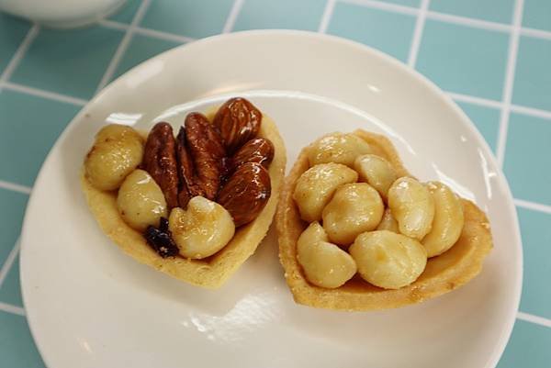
the nut tart near [373, 228] depth estimate (inches) = 12
measured depth of the glossy nut near [388, 259] (inches) = 12
farther target (the point at [506, 273], the point at [490, 106]) = point at [490, 106]
d_depth(the point at [366, 19], the point at [371, 182]) (inches) = 4
the pecan half near [205, 153] depth (inches) = 13
